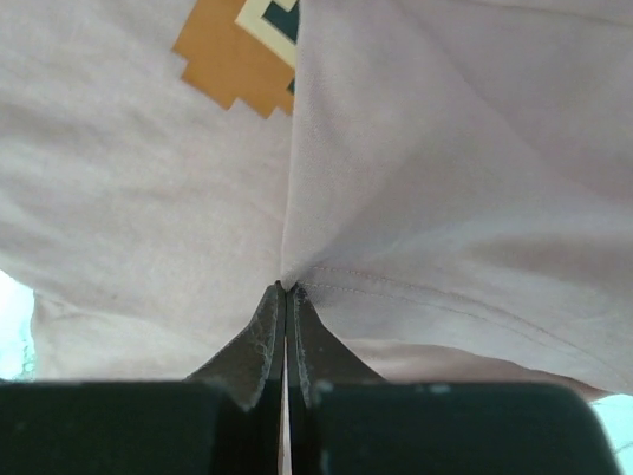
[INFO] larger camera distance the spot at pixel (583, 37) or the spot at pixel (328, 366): the spot at pixel (583, 37)
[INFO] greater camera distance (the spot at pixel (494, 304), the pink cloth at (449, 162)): the spot at pixel (494, 304)
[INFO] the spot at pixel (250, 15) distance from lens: 6.1 inches
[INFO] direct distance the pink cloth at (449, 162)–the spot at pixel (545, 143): 1.4 inches
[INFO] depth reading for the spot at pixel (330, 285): 7.2 inches
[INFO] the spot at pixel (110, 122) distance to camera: 6.9 inches
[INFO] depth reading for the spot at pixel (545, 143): 6.6 inches
